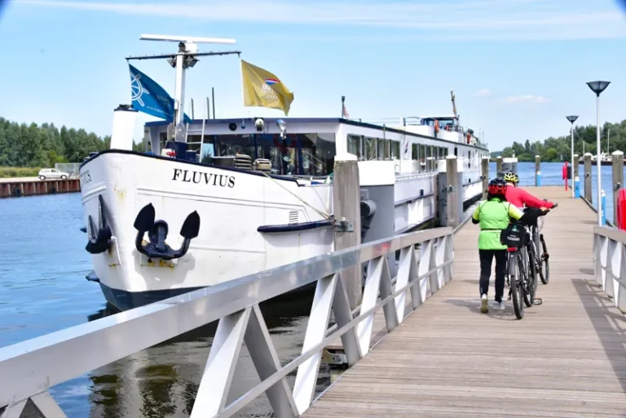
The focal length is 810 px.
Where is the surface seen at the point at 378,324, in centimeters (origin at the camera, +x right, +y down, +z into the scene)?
(72, 127, 897)

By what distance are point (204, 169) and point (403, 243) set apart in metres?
5.01

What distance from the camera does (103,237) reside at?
40.0 feet

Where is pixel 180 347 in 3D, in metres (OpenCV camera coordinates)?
(-1.88, 1.96, 11.57)

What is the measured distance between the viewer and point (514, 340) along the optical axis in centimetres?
773

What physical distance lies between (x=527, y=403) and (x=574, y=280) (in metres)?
7.87

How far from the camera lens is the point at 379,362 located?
22.1ft

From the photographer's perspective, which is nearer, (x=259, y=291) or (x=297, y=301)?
(x=259, y=291)

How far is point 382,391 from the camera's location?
579cm

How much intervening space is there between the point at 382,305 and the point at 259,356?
10.7 ft

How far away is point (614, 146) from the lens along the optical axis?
7219 cm

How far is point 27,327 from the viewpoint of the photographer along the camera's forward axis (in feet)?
47.3

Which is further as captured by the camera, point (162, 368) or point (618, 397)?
point (162, 368)

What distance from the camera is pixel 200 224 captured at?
1248 centimetres

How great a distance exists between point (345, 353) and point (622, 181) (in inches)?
920

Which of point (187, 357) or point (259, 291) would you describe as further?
point (187, 357)

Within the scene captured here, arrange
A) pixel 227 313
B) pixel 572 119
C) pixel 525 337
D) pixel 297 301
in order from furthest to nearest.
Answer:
pixel 572 119
pixel 297 301
pixel 525 337
pixel 227 313

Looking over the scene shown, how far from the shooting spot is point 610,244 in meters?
10.1

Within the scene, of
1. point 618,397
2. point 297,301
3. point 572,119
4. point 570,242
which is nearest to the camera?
point 618,397

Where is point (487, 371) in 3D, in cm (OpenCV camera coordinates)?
(138, 128, 643)

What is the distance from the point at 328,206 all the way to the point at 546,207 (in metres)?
5.35

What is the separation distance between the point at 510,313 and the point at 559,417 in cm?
438

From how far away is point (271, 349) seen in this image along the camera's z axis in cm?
440
